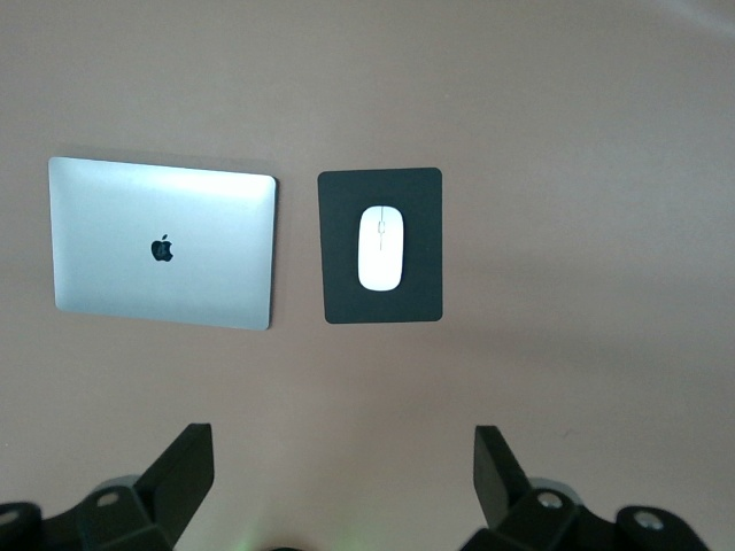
- Tell me the distance from the camera to the mouse at (x=379, y=246). Round it. Don't use digits.
- twenty-three inches
- In this picture, how far from the camera is pixel (x=331, y=21)? Round it. Don't use digits.
- twenty-two inches
- Range to pixel (x=236, y=268)? Round it. Don't use digits.
- twenty-four inches
- Next, the distance between pixel (x=340, y=111) and the mouse at (x=379, y=246). Round it. Don't use digits.
- seven inches
- What distance is pixel (x=340, y=111) from the camera at? Round it. Don't use digits.
- twenty-three inches
- Estimate depth: pixel (x=263, y=122). Round it. Don't use digits.
- twenty-three inches
